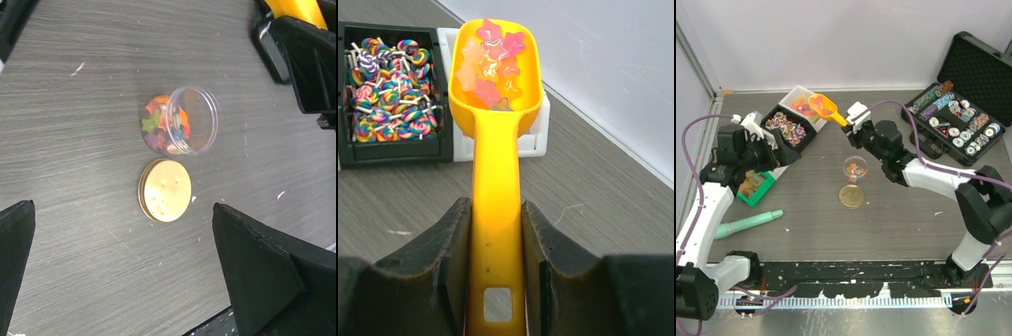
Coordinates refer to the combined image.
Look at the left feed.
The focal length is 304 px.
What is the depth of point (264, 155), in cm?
54.1
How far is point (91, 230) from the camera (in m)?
0.35
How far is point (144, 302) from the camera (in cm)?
39.7
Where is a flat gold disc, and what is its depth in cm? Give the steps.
Pixel: (165, 189)
Opposite edges: (164, 159), (164, 222)
Apparent size = 222 − 159 = 63 px
Actual size ≈ 8.3 cm
Depth = focal length × actual size ÷ apparent size = 304 × 8.3 ÷ 63 = 40.1 cm
